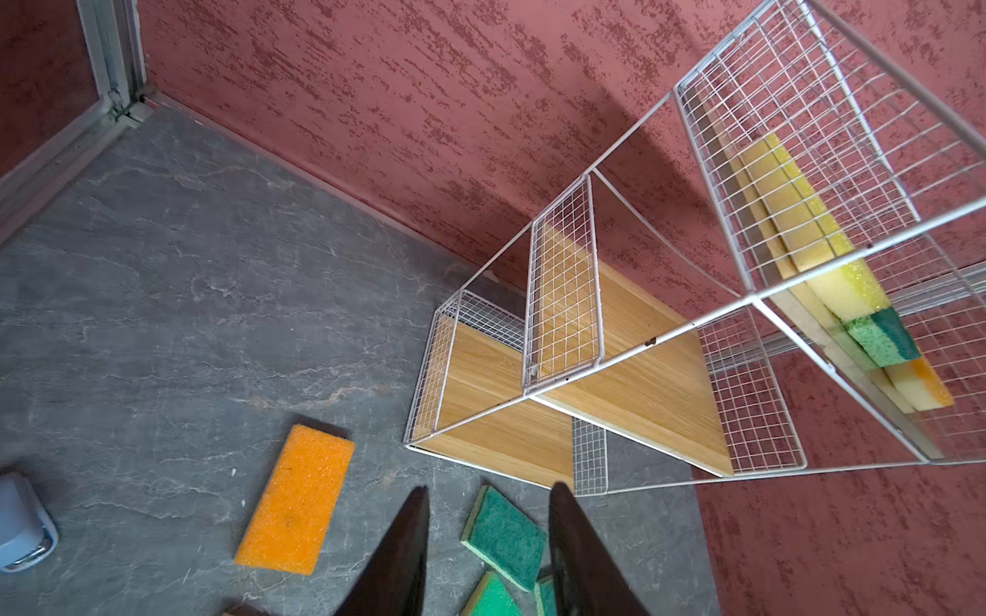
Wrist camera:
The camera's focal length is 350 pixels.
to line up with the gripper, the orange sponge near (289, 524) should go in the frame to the right.
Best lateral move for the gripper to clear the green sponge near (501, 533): left.
